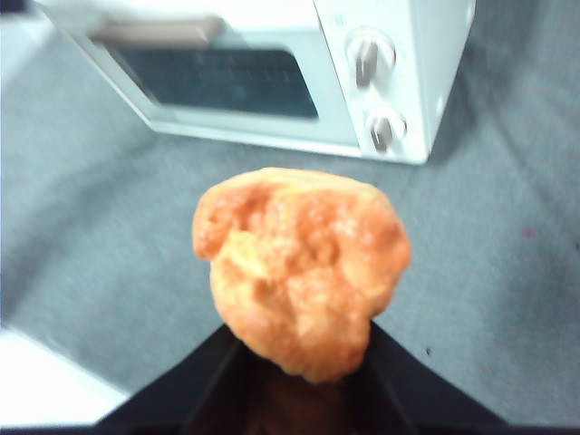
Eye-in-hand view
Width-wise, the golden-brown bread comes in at 5 cm.
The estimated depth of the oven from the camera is 39 cm.
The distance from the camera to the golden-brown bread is 8 cm.
